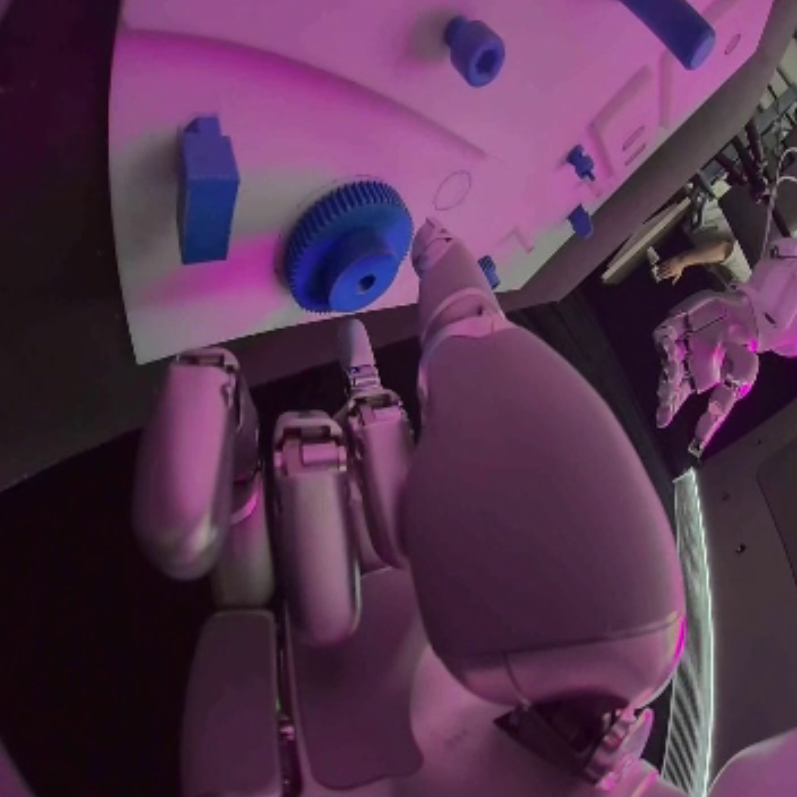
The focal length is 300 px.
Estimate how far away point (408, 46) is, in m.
0.063
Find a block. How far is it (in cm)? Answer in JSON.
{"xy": [207, 184], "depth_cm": 5.0}
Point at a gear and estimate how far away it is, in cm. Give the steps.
Position in the image: (347, 247)
Endpoints: (314, 311), (379, 181)
Apparent size = √((379 − 314)² + (311 − 181)²) = 145 px
Real size ≈ 5.6 cm
Depth = focal length × real size / apparent size = 300 × 5.6 / 145 = 11.6 cm
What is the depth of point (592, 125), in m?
0.162
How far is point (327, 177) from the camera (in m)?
0.099
